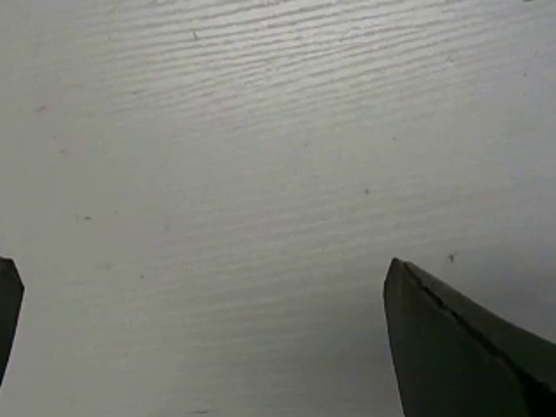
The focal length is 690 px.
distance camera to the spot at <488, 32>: 26 centimetres
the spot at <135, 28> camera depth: 28 centimetres
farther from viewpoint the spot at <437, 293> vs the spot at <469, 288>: the spot at <469, 288>
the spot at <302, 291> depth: 28 centimetres
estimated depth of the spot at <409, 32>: 26 centimetres
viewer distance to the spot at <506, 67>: 26 centimetres
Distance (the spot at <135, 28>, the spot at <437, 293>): 20 centimetres
